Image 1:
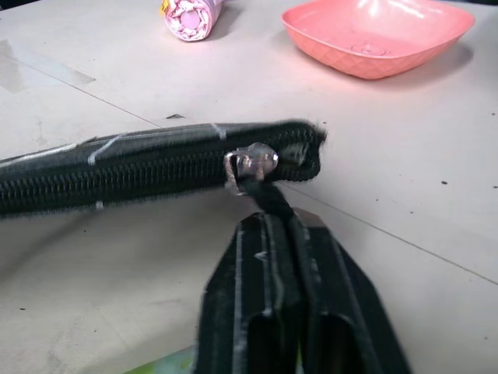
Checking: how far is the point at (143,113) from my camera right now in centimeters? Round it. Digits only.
25
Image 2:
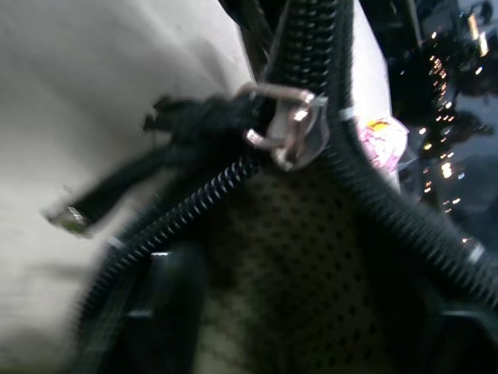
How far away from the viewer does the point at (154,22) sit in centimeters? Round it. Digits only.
16
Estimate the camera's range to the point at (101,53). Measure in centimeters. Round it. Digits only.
13
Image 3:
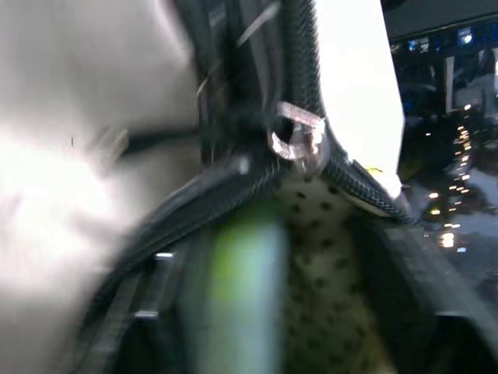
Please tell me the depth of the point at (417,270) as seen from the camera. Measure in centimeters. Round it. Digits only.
6
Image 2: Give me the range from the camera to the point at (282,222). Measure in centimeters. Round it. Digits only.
9
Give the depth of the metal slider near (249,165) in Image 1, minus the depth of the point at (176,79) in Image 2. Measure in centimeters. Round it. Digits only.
-8
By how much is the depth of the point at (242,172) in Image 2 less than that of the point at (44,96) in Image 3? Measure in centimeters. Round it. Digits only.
4
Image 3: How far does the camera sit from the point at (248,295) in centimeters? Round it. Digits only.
8
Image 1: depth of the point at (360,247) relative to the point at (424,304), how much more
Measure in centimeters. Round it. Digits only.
2
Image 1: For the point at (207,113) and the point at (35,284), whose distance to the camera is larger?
point at (207,113)
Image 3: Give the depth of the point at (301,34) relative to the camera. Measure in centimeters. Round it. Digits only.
7
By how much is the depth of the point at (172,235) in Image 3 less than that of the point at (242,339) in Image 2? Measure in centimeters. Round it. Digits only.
4
